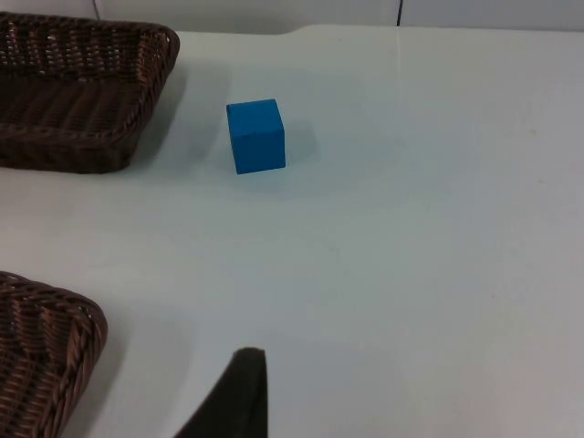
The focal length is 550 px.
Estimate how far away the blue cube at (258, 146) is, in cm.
51.9
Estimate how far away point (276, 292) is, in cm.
45.7
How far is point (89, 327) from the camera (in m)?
0.366
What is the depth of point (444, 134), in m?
0.583
